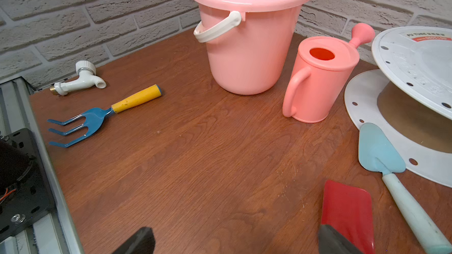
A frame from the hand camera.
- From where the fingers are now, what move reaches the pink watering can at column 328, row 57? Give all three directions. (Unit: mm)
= right 152, up 73 and forward 253
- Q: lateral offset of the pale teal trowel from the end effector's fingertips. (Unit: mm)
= right 242
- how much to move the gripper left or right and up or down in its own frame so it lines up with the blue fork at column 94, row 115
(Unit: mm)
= left 297 and down 29
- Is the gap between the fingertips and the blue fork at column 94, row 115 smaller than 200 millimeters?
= No.
